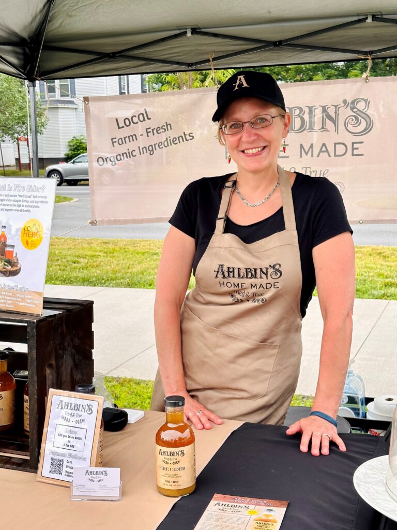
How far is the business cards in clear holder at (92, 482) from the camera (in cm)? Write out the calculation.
Endpoints: (71, 483), (121, 484)
Physical size ≈ 9.2 cm
Size in pixels = √((121 - 71)² + (484 - 483)²) = 50 px
Focal length ≈ 580 px
Distance = focal length · physical size / size in pixels = 580 · 9.2 / 50 = 106.7 cm
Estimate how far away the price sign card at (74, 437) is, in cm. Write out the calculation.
Endpoints: (79, 392), (66, 486)
Physical size ≈ 18.3 cm
Size in pixels = √((79 - 66)² + (486 - 392)²) = 95 px
Distance = focal length · physical size / size in pixels = 580 · 18.3 / 95 = 111.7 cm
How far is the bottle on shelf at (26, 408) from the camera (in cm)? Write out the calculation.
Endpoints: (27, 381), (27, 434)
Physical size ≈ 11.9 cm
Size in pixels = 434 - 381 = 53 px
Distance = focal length · physical size / size in pixels = 580 · 11.9 / 53 = 130.2 cm
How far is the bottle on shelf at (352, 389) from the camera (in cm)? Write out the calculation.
Endpoints: (354, 360), (342, 416)
Physical size ≈ 28.1 cm
Size in pixels = √((354 - 342)² + (416 - 360)²) = 57 px
Distance = focal length · physical size / size in pixels = 580 · 28.1 / 57 = 285.9 cm
